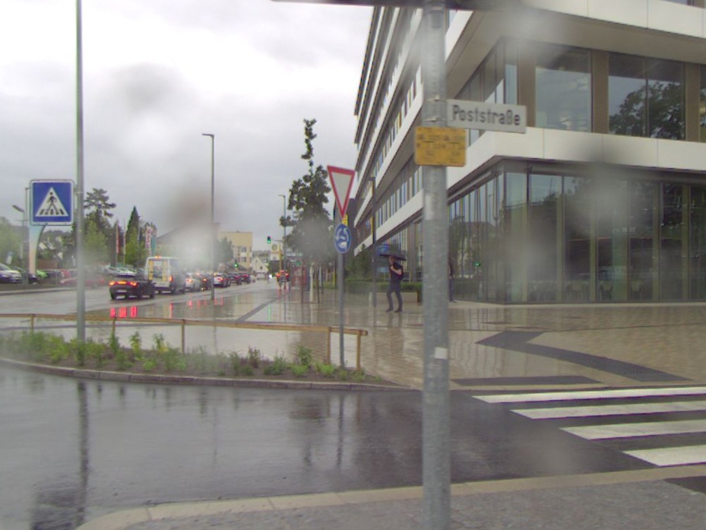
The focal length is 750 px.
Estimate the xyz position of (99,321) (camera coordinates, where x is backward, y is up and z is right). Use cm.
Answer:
(-1401, -103, -488)

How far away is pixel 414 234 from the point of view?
13.6ft

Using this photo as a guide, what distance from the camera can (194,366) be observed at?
405 inches

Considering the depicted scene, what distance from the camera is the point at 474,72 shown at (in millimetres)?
4216

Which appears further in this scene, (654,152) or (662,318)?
(654,152)

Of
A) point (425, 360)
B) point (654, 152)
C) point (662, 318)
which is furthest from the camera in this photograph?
point (654, 152)

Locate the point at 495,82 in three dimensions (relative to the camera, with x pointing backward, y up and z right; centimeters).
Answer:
(-426, 98, 78)

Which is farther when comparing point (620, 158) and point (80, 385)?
point (620, 158)

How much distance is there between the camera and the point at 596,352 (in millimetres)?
12413

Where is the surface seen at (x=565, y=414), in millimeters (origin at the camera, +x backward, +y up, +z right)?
(-7672, -1448, 2120)

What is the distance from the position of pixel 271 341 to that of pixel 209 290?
86.6ft

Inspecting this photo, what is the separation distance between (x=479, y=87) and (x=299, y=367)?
6.52 metres

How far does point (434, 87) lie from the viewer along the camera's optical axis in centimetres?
423

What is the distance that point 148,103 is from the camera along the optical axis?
555 inches

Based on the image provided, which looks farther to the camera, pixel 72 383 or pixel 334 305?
pixel 72 383

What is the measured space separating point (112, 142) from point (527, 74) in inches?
444

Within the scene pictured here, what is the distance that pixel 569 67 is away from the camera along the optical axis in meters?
4.21

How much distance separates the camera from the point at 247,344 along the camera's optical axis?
1186 cm

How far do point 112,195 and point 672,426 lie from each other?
34.9 ft

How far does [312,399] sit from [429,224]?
7831mm

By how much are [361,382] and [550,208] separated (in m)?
5.99

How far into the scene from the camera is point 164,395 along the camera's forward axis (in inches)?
423

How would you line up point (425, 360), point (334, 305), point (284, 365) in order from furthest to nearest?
point (334, 305) > point (284, 365) > point (425, 360)
